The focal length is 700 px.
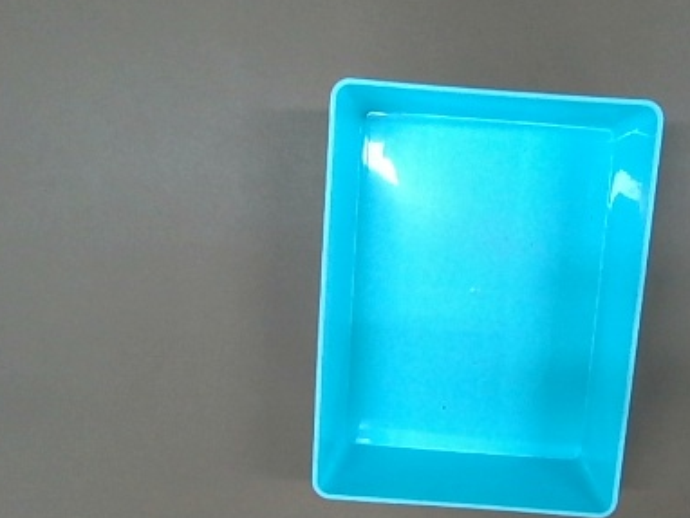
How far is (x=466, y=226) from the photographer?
0.61 metres

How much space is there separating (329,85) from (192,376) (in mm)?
288

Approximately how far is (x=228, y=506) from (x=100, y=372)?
0.17 metres

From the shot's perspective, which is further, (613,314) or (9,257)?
(9,257)

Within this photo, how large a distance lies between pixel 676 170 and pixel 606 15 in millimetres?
145

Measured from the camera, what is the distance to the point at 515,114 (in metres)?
0.57

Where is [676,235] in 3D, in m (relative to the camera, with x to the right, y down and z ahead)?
(0.292, -0.022, 0.588)

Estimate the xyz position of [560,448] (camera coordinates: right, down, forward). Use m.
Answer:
(0.198, 0.175, 0.615)

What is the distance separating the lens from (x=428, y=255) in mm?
619

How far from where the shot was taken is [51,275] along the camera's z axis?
2.189ft

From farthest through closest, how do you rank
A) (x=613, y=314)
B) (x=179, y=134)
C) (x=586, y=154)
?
(x=179, y=134) > (x=586, y=154) > (x=613, y=314)

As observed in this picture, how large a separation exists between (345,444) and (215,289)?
0.18 m

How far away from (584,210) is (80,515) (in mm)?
548

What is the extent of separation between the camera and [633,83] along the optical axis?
0.58m

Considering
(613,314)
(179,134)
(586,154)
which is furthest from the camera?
(179,134)

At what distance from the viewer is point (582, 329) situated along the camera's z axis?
604mm

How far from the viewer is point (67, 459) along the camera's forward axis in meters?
0.68

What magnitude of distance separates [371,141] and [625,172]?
21.8cm

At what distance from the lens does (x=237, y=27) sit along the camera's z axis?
628mm

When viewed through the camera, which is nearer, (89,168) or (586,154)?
(586,154)

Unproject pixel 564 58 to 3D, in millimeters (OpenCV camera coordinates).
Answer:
(187, -171, 591)

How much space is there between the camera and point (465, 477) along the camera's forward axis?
0.58m

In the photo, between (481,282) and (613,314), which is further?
(481,282)
